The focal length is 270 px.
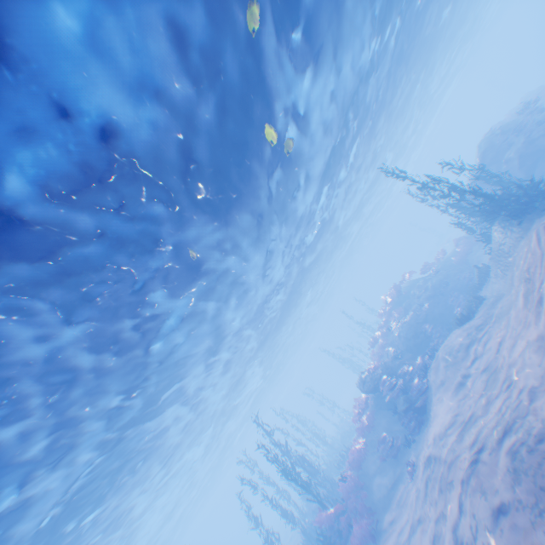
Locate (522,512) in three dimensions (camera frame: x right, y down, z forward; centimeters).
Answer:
(481, 461, 525)

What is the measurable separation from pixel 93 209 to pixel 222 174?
502 cm

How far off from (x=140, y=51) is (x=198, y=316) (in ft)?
37.8

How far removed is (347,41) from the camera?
13.5 metres

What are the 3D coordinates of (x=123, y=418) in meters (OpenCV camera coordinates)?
(-7.59, 7.42, 13.84)

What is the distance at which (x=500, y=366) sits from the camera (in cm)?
901

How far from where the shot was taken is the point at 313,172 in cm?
1806

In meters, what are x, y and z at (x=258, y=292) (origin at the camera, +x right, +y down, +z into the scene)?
(-1.07, 1.53, 20.83)

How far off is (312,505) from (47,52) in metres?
32.9

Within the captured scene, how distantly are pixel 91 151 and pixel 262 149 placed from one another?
23.9 ft

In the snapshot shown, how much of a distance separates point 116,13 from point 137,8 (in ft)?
1.73

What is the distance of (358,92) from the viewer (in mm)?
17594

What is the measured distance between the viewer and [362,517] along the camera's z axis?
1327cm

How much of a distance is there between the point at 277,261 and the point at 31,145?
16.2 meters

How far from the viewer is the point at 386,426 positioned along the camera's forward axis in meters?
16.8

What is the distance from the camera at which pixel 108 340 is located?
10211 mm

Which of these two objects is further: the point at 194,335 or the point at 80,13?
the point at 194,335

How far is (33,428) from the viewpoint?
30.8ft

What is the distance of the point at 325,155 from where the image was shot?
1827cm

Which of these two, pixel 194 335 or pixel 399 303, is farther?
pixel 399 303

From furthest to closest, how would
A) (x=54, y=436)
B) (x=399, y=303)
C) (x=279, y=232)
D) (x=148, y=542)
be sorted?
(x=148, y=542) > (x=399, y=303) > (x=279, y=232) > (x=54, y=436)

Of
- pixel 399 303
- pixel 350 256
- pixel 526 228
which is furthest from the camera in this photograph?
pixel 350 256

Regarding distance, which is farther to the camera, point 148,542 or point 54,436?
point 148,542
